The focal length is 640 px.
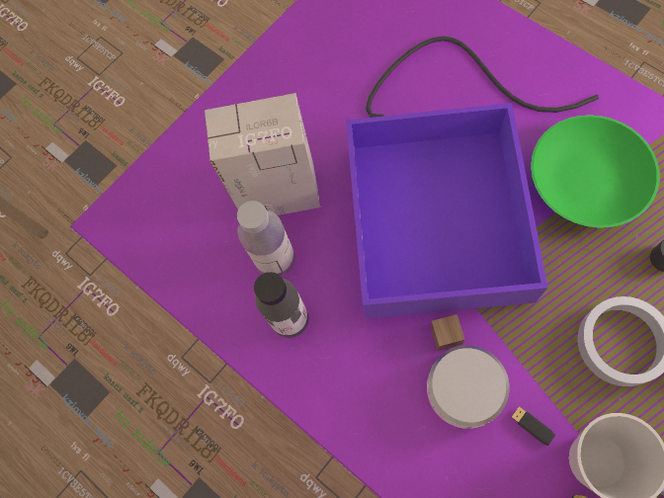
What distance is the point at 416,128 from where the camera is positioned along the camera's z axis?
0.77 metres

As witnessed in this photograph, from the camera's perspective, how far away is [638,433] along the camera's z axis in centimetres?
61.2

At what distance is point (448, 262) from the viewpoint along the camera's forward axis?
74.4 cm

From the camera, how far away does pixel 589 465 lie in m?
0.66

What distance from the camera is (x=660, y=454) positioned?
1.940 ft

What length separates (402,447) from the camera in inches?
26.89

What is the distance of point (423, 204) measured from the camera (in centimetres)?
77.2

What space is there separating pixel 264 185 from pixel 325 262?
0.12 metres

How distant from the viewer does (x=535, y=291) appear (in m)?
0.68

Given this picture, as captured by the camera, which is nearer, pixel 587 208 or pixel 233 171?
pixel 233 171

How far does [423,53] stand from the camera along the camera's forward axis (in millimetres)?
848

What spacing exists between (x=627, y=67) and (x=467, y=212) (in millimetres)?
1063

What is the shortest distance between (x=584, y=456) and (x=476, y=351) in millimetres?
155

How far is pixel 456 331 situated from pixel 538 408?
0.12 meters

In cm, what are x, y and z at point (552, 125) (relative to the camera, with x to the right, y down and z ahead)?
(26.7, -14.9, 76.2)

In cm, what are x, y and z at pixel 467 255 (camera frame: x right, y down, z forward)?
(16.0, 0.8, 74.5)

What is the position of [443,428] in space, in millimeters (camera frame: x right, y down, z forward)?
(120, 194, 686)

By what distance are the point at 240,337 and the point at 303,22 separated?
1.459 feet

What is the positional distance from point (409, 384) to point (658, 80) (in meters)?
1.24
